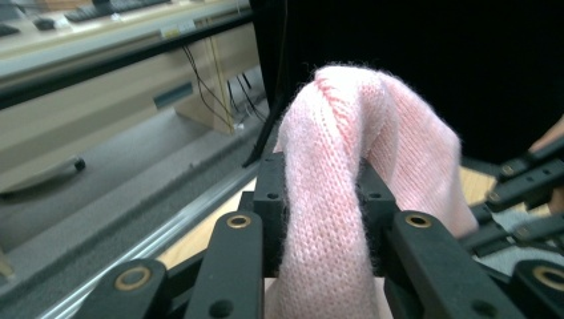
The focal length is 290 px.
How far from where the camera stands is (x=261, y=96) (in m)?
2.110

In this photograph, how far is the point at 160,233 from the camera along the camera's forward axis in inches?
47.03

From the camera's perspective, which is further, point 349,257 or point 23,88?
point 23,88

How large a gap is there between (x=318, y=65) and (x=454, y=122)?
0.640 m

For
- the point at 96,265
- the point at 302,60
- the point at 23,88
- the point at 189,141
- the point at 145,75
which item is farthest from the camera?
the point at 189,141

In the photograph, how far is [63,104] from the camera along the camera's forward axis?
3.437ft

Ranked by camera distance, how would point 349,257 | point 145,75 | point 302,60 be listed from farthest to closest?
point 302,60 → point 145,75 → point 349,257

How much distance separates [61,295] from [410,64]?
60.35 inches

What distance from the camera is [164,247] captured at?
1149 mm

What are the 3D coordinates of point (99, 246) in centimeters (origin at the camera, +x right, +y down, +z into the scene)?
(-74.8, 35.5, 116.9)

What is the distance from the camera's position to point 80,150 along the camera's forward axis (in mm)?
1147

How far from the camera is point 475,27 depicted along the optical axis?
897mm

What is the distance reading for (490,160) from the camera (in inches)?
44.39

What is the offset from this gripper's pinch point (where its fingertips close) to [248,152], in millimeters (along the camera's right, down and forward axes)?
(-200, -49, 1490)

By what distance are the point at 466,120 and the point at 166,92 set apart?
128.2cm

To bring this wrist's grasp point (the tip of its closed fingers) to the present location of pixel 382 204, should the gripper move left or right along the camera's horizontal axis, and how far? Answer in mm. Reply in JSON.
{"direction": "right", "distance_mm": 18}

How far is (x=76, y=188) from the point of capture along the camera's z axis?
1457 millimetres

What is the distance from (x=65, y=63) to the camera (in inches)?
38.62

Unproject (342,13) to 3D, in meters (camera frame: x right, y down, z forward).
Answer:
(0.239, -0.581, 1.145)

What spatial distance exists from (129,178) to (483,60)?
1605mm

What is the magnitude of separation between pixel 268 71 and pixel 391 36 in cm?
62.6

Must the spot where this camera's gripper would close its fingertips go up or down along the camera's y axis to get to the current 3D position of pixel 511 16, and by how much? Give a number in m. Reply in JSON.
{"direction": "up", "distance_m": 0.424}

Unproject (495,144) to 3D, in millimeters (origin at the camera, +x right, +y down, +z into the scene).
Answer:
(803, -58, 1080)

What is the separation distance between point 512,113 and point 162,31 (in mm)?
1367

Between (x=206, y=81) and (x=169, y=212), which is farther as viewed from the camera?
(x=206, y=81)

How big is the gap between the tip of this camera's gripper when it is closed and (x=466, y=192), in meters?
0.463

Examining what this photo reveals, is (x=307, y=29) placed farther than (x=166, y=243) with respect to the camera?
Yes
